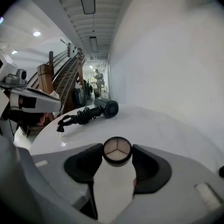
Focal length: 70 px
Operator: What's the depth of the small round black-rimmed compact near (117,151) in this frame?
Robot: ~3.6 inches.
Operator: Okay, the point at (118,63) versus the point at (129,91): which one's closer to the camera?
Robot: The point at (129,91).
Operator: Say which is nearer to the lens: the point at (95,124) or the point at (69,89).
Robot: The point at (95,124).
